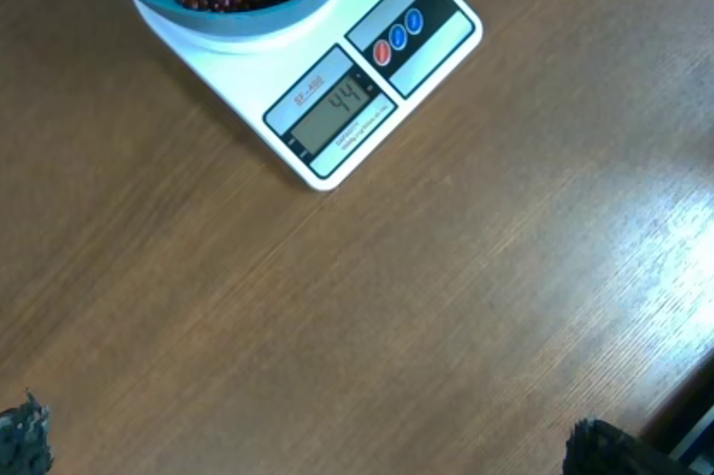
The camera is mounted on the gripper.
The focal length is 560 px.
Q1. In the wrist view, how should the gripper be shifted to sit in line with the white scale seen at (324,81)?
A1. 0.5 centimeters right, 1.1 centimeters up.

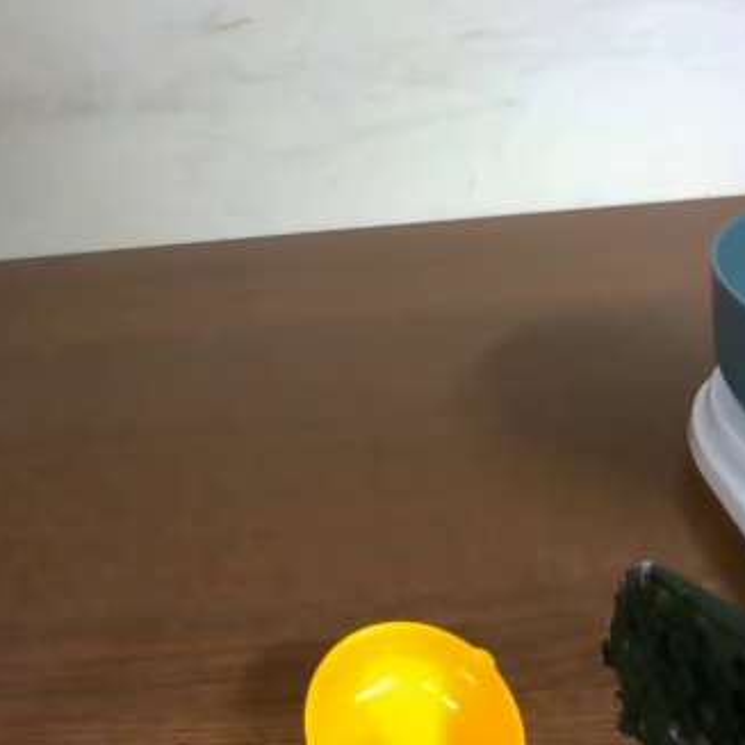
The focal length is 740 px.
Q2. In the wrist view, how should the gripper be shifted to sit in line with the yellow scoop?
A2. 4.0 centimeters right, 13.3 centimeters down.

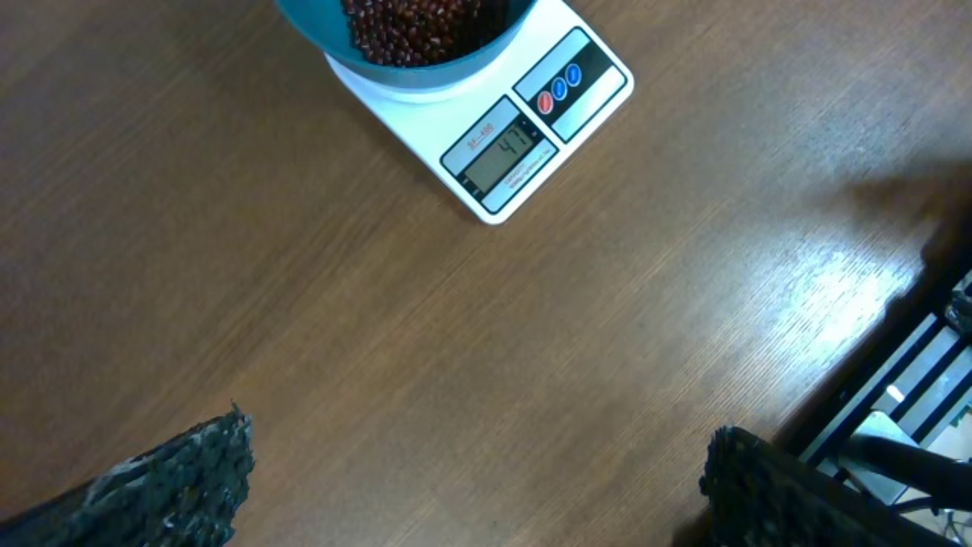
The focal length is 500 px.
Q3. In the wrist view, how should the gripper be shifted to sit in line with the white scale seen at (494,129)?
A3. 0.5 centimeters right, 1.0 centimeters up.

